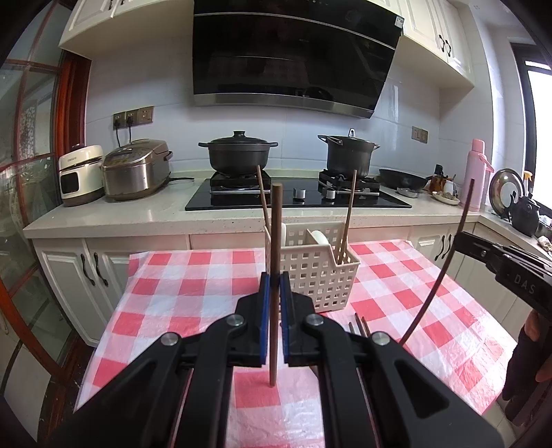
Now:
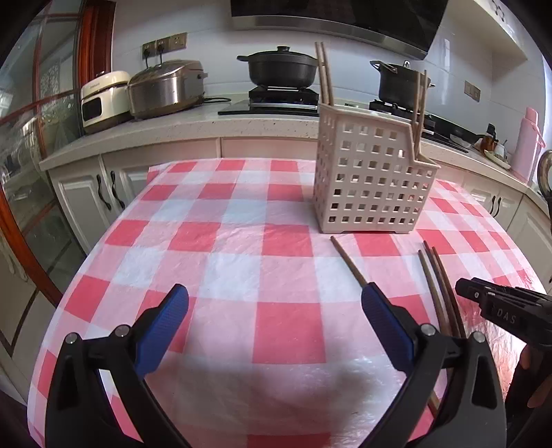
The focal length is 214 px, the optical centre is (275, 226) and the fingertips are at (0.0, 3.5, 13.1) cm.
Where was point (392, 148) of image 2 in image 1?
[317, 262]
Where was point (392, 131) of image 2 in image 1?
[316, 252]
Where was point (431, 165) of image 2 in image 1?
[351, 263]
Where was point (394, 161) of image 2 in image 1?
[320, 269]
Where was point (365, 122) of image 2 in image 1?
[292, 252]
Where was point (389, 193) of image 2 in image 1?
[319, 289]
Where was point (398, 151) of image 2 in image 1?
[322, 263]
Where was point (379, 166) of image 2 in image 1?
[308, 275]
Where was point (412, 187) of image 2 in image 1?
[338, 282]
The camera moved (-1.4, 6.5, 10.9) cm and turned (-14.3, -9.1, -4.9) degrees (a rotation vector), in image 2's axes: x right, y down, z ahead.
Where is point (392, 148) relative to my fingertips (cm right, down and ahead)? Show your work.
In image 1: (317, 262)
Lens distortion: too large to triangulate
Depth ≈ 18.6 cm
Right of the camera ≈ 12.1 cm
Down from the camera ≈ -8.2 cm
Offset = (right, down, depth) − fingertips = (12.1, -8.2, 18.6) − (0.0, 3.5, 13.1) = (12.1, -11.7, 5.5) cm
If I closed now, would that point be between the fingertips? no
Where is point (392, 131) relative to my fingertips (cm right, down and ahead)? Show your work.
In image 1: (316, 252)
Lens distortion: too large to triangulate
Depth ≈ 17.5 cm
Right of the camera ≈ 11.8 cm
Down from the camera ≈ -9.6 cm
Offset = (right, down, depth) − fingertips = (11.8, -9.6, 17.5) − (0.0, 3.5, 13.1) = (11.8, -13.1, 4.4) cm
If I closed now, would that point be between the fingertips? no
